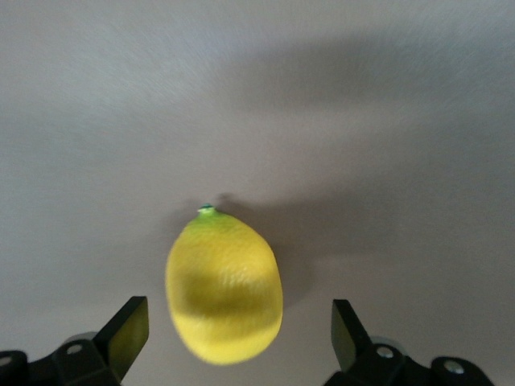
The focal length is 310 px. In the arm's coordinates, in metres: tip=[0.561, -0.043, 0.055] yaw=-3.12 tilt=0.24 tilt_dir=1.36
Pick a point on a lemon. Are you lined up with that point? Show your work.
Lemon: pixel (224, 288)
Spot straight below the gripper: (240, 314)
Offset right in the image ~ -0.006 m
Offset up in the image ~ 0.023 m
Image right, in the arm's axes = (cos(yaw), sin(yaw)) = (cos(-3.12), sin(-3.12)) = (-1.000, -0.022)
Image up, in the arm's axes = (-sin(yaw), cos(yaw)) = (0.022, -1.000)
Move = offset right * image right + offset up * image up = -0.006 * (-1.000, -0.022) + 0.023 * (0.022, -1.000) = (0.007, -0.023) m
Goal = tip + move = (0.561, -0.043) + (0.007, -0.023) = (0.568, -0.066) m
Distance to move = sqrt(0.007**2 + (-0.023)**2) = 0.024 m
Lined up (within 0.02 m)? 0.024 >= 0.02, so no
